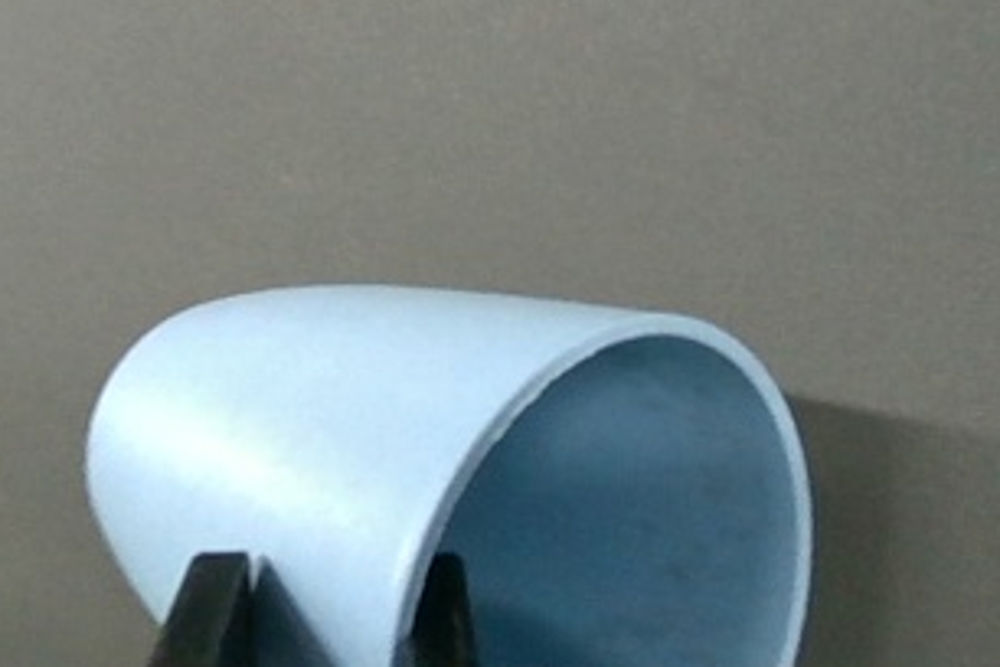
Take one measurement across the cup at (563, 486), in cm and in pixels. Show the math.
True size ≈ 7.5 cm
Edges: (254, 593), (789, 408)
Apparent size = √((789 - 254)² + (593 - 408)²) = 566 px
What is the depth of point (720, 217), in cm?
21.4
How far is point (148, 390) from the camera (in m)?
0.190
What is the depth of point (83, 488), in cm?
28.8
